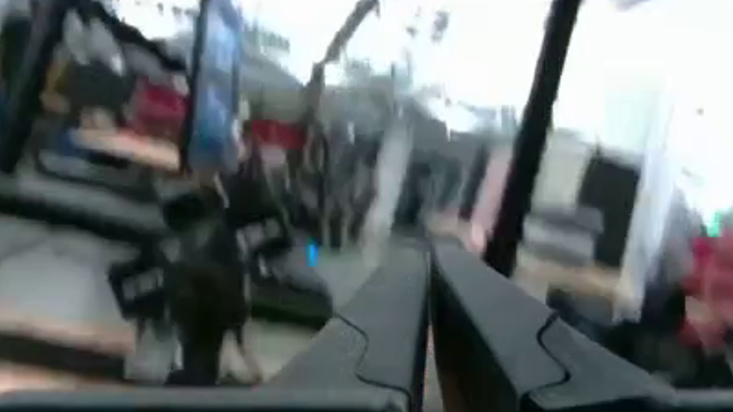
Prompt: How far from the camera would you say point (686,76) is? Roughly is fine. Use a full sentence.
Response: From where the picture was taken, point (686,76) is about 3.7 m away.

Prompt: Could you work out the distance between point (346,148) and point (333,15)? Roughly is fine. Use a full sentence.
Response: The distance from point (346,148) to point (333,15) is 0.9 m.

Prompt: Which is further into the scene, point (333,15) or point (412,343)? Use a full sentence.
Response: From the camera's viewpoint, the farther of point (333,15) and point (412,343) is point (333,15).

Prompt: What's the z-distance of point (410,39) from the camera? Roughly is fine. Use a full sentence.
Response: Looking through the camera, point (410,39) is about 4.1 m away.

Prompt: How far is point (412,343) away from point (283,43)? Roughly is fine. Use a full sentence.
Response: The 3D distance between point (412,343) and point (283,43) comes to 4.2 m.

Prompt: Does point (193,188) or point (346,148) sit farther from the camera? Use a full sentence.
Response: Of point (193,188) and point (346,148), the one farther from the camera is point (346,148).

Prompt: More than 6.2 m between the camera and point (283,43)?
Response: no

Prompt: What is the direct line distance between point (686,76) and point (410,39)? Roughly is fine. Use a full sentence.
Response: The segment joining point (686,76) and point (410,39) has a length of 1.8 m.

